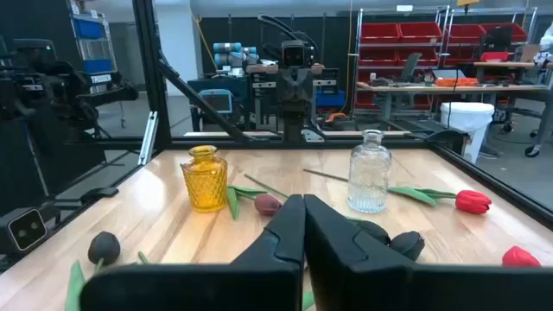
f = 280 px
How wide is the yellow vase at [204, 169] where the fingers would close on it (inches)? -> 2.6 inches
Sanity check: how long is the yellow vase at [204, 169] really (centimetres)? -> 10.7 centimetres
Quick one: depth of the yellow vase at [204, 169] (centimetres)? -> 43.6 centimetres
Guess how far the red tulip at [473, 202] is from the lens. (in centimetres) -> 43.2 centimetres
